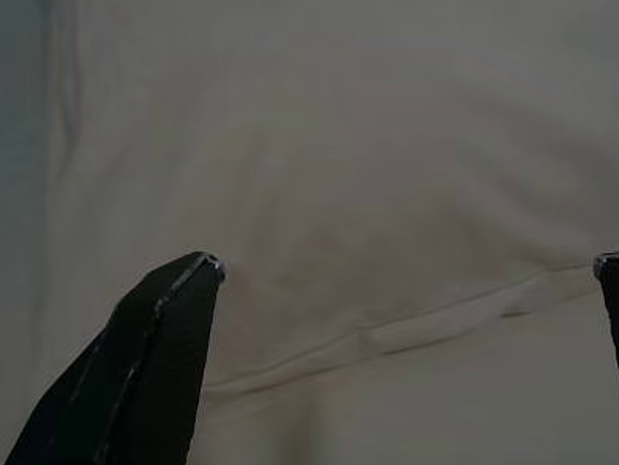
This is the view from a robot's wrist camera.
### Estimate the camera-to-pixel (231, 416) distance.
approximately 321 millimeters

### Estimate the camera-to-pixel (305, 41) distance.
approximately 289 millimeters

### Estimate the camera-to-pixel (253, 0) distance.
approximately 305 millimeters

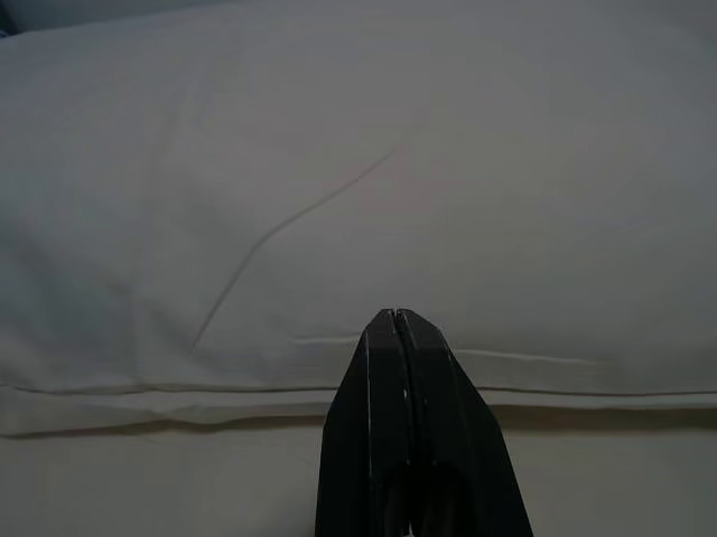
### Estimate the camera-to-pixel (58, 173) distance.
approximately 196 millimeters

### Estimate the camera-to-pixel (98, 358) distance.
approximately 167 millimeters

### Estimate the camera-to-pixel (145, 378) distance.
approximately 165 millimeters

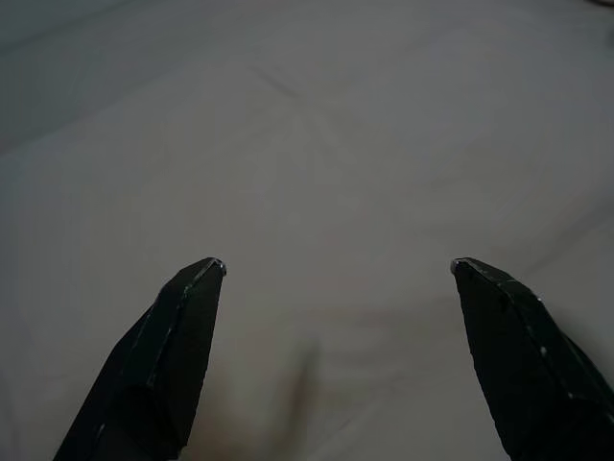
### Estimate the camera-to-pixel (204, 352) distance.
approximately 90 millimeters

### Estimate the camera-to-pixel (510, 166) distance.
approximately 288 millimeters

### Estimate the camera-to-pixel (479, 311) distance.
approximately 93 millimeters

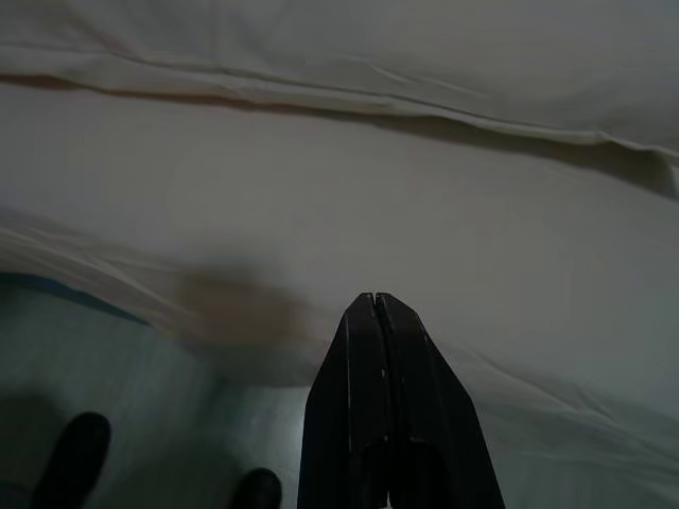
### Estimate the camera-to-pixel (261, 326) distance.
approximately 287 millimeters

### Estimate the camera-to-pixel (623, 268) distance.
approximately 307 millimeters

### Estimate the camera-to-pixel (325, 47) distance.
approximately 241 millimeters

